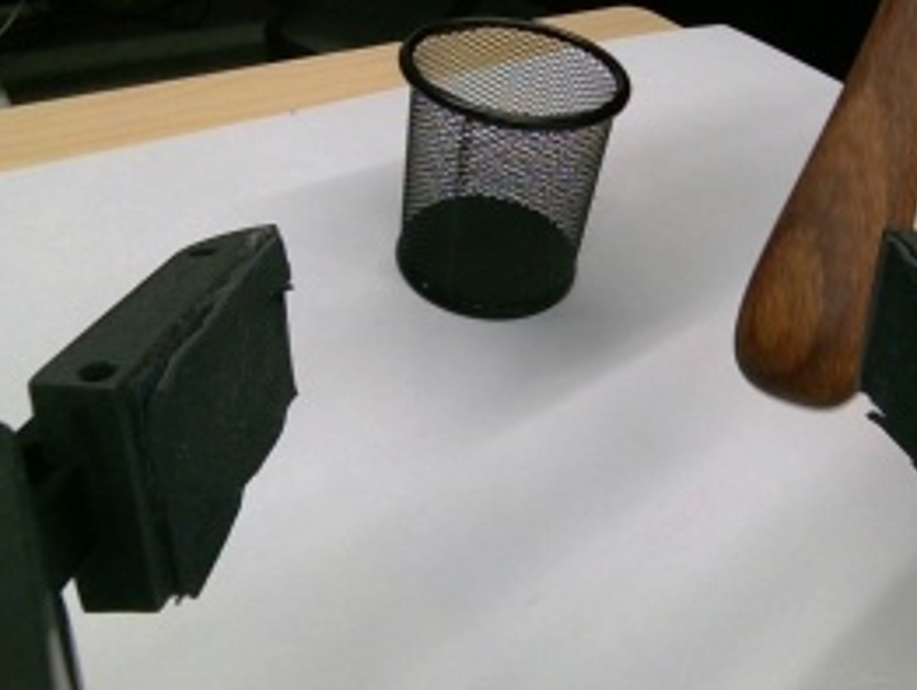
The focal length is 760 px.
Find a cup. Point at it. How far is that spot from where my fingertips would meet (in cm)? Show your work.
Where the fingertips would meet: pixel (596, 283), depth: about 11.2 cm
Cup: pixel (519, 89), depth: about 34.1 cm
Forward = object depth - fingertip depth = 34.1 - 11.2 = 22.9 cm
Right of the fingertips: about -1.4 cm
Down from the fingertips: about -8.3 cm
Distance = sqrt(forward^2 + right^2 + down^2) = sqrt(22.9^2 + (-1.4)^2 + (-8.3)^2) = 24.4 cm
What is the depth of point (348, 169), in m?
0.397
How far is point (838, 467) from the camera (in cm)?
29.3
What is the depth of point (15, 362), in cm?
27.1
